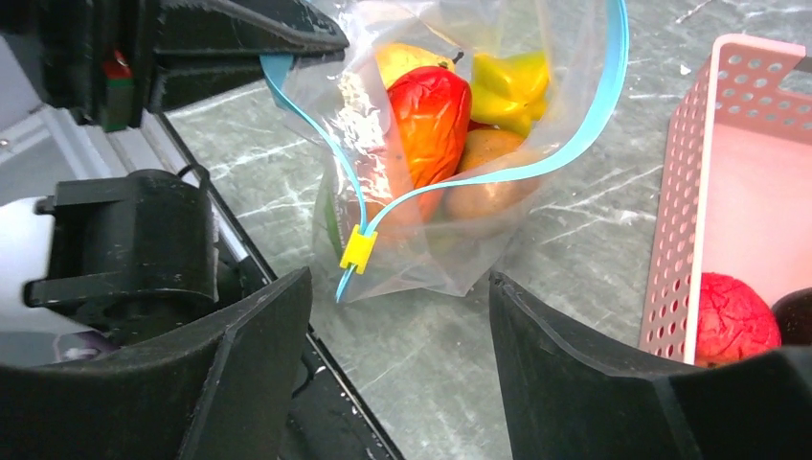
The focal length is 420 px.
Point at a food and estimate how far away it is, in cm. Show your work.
Location: (511, 80)
Edges: (510, 57), (510, 129)
Span in the image = 129 − 57 = 72 px
Physical span ≈ 4.5 cm
Depth = focal length × physical span / span in the image = 420 × 4.5 / 72 = 26.2 cm
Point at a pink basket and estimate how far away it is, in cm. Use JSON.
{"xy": [734, 219], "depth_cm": 34.6}
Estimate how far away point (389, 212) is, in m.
0.18
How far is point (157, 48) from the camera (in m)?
0.12
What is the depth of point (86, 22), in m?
0.11
